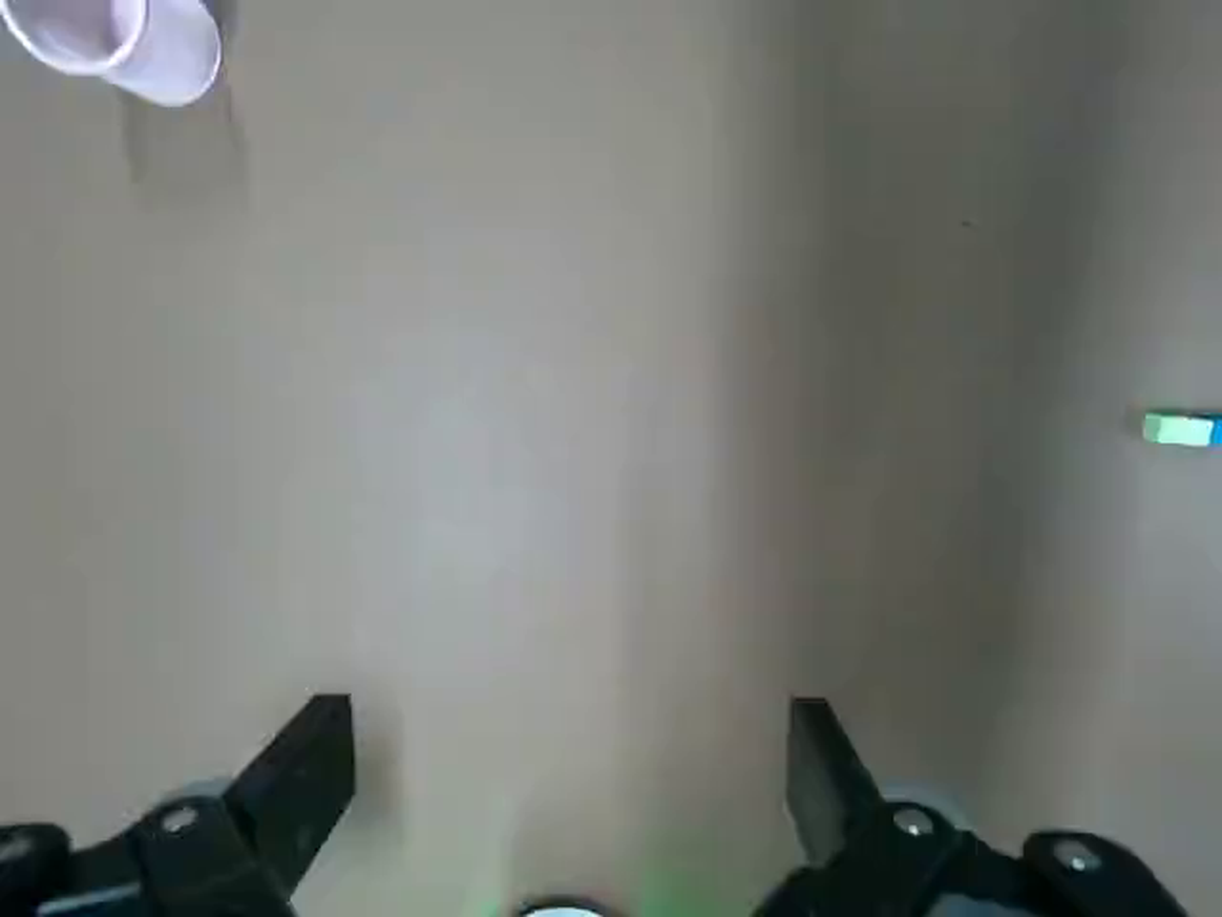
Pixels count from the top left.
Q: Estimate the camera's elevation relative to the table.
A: 595 mm.
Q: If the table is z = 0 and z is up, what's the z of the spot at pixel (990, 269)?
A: 0 mm.
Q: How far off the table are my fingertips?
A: 455 mm.
